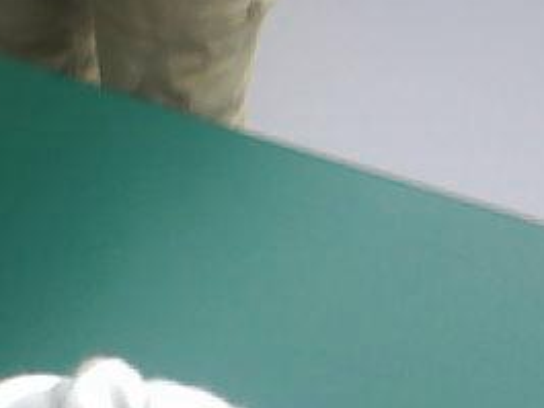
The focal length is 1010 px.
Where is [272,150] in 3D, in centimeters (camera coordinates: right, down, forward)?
(0.0, -3.7, 70.6)

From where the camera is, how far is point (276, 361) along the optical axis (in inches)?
22.69

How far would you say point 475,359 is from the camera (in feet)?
2.003

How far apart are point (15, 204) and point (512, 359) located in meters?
0.314

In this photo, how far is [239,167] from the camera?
2.256ft

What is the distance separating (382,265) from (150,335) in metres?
0.164

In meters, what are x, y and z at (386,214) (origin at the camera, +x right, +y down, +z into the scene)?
(0.075, 0.007, 0.685)

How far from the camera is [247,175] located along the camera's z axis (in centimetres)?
68.4

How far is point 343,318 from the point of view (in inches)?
24.08

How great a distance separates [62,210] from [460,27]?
6.002ft

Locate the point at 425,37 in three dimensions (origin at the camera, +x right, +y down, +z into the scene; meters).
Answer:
(0.328, -0.358, 2.280)

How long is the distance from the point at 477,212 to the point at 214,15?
1.115 ft

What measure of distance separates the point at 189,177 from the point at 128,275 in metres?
0.100

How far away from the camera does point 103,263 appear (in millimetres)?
601

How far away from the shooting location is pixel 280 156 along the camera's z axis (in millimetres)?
704

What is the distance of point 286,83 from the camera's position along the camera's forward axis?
207.5 centimetres

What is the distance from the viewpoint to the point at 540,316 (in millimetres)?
648
